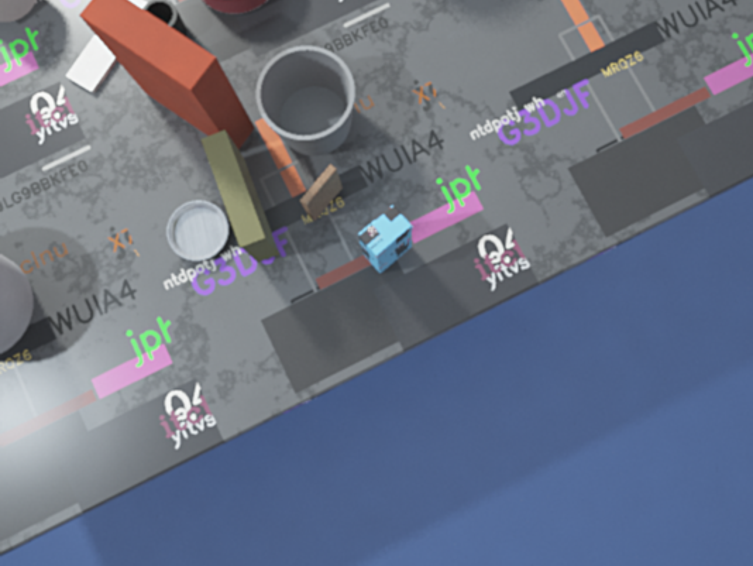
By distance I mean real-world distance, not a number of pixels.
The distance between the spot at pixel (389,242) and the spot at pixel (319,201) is 9.0 centimeters.
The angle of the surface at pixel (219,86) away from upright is 0°.
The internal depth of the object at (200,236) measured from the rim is 0.7 centimeters.
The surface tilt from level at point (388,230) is 0°.
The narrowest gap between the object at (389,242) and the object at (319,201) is 5.4 centimeters.
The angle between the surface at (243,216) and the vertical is 90°.
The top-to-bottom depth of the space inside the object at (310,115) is 5.5 centimeters.
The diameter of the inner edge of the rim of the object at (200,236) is 5.2 centimeters.
